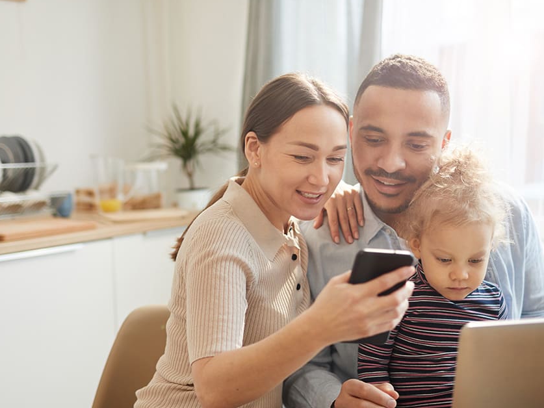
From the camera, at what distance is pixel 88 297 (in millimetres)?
2247

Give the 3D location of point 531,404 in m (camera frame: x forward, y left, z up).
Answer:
(0.74, -0.31, -0.24)

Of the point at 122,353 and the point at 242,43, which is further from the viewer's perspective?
the point at 242,43

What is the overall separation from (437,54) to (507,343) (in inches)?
65.8

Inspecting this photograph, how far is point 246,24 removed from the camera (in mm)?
2875

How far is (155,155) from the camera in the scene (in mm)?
3126

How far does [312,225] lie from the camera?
1.47 metres

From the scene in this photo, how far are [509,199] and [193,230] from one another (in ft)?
2.46

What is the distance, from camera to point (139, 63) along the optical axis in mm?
3119

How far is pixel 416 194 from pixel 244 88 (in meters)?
1.58

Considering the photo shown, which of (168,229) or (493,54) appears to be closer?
(493,54)

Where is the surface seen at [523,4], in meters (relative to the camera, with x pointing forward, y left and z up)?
(2.00, -0.81, 0.64)

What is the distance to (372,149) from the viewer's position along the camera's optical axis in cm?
138

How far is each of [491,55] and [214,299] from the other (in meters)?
1.50

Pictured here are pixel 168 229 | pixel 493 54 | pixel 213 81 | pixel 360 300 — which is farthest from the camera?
pixel 213 81

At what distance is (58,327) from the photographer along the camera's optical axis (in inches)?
84.8

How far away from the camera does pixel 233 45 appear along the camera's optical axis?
294 centimetres

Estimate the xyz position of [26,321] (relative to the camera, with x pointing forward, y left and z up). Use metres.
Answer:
(2.05, 0.83, -0.40)

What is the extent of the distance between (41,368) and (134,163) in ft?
3.51

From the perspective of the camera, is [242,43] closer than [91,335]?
No

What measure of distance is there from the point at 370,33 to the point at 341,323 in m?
1.63

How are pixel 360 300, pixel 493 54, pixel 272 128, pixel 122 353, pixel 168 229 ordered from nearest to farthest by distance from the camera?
1. pixel 360 300
2. pixel 272 128
3. pixel 122 353
4. pixel 493 54
5. pixel 168 229

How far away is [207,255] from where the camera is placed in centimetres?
101
